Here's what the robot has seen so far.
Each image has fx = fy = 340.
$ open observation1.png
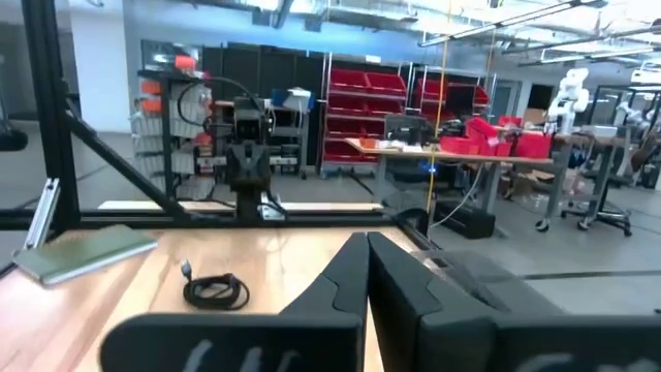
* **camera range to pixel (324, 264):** 0.62 m
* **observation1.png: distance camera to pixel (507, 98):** 5.57 m
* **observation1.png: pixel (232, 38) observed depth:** 4.88 m
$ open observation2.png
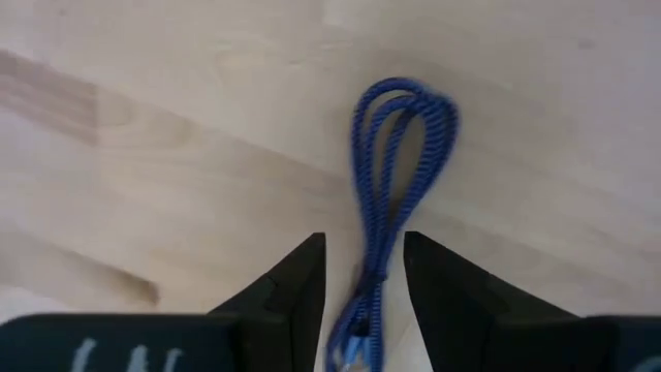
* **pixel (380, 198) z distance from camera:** 0.12 m
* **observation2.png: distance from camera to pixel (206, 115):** 0.12 m
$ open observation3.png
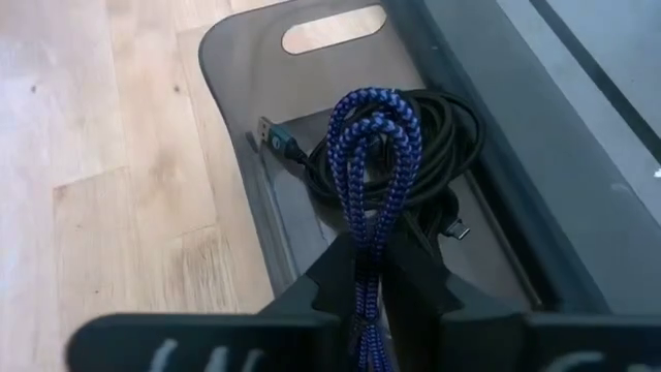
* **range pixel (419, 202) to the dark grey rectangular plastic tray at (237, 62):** 0.11 m
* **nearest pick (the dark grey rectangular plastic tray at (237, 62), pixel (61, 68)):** the dark grey rectangular plastic tray at (237, 62)
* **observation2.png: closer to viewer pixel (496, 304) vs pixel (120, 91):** pixel (496, 304)
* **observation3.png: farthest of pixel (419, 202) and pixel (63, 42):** pixel (63, 42)
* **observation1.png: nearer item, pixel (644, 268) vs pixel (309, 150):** pixel (644, 268)
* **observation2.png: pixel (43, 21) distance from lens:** 0.12 m
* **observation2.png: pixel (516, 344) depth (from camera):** 0.05 m
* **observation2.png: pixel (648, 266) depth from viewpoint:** 0.12 m
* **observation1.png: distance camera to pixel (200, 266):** 0.58 m
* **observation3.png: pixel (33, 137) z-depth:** 0.22 m
